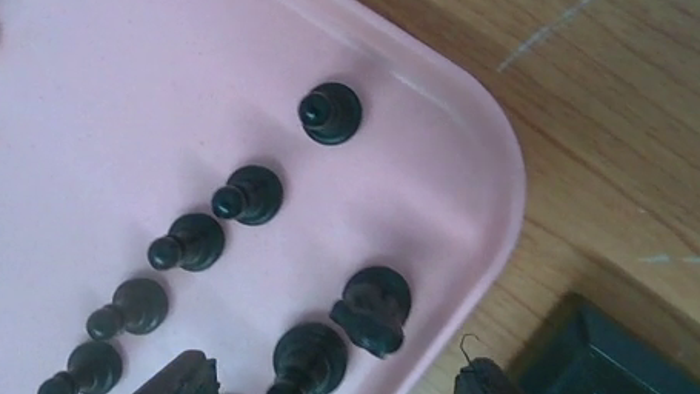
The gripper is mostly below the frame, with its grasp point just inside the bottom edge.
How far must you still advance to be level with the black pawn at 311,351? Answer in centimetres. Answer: ~4.7 cm
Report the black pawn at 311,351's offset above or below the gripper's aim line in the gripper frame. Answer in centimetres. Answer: Down by 3.5 cm
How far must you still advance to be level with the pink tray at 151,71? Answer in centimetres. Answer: ~8.8 cm
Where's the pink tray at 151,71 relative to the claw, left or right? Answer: Left
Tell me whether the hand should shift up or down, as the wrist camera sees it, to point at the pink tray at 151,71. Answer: Up
